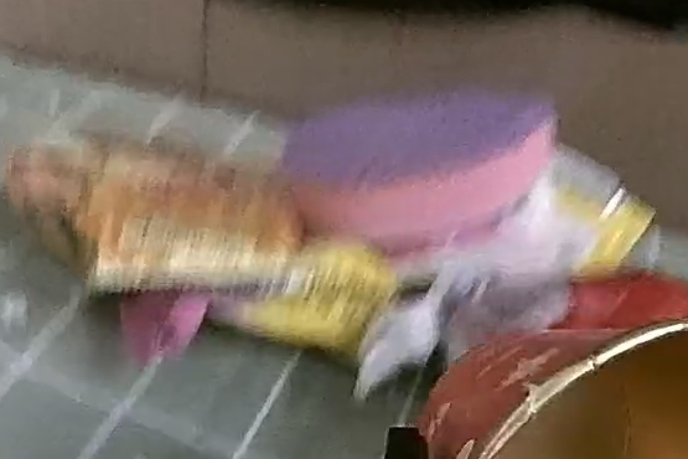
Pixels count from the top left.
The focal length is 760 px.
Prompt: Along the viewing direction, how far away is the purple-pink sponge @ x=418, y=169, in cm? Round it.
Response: 28 cm

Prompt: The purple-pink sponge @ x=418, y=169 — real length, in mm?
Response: 103 mm

